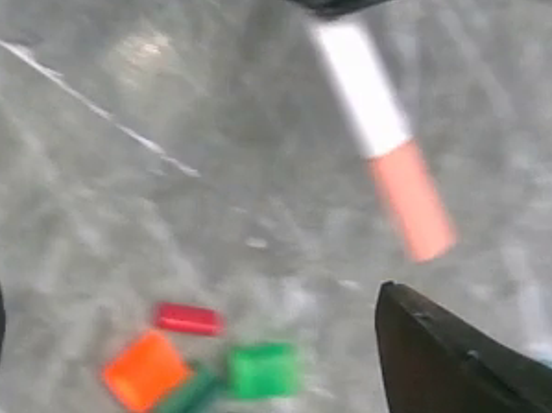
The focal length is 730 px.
**Compared to the surface at (x=30, y=362), how much farther from the lens is the surface at (x=471, y=107) (inches)?**
2.8

**Tell me if the surface at (x=165, y=336) is nearer to the camera than 20 inches. Return a boolean.**
true

**Tell me the distance from the camera to the surface at (x=503, y=214). In inches, please.**
15.9

**What distance is the surface at (x=349, y=364) from the camera at (inches)?**
14.9

**Estimate depth: the surface at (x=523, y=117). In inches, please.**
15.6

**i need the depth for the surface at (x=366, y=82)
In inches, please.**
6.7

**How far off is the surface at (x=503, y=214) from the surface at (x=471, y=107) (inches)?**
2.5

